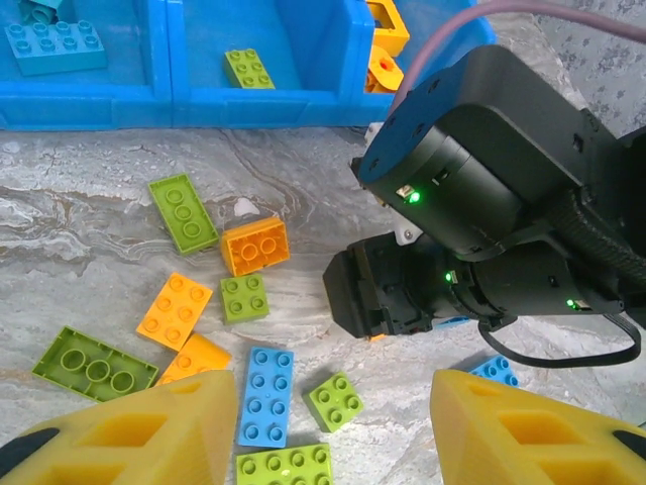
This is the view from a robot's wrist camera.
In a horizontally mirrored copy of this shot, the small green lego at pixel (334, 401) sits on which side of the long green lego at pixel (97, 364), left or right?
Left
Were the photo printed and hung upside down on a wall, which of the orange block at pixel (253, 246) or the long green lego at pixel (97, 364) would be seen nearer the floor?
The orange block
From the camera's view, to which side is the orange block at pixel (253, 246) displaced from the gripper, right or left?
Left
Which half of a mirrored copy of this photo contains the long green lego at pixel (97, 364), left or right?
Right
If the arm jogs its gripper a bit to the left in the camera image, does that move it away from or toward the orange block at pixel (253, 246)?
Toward
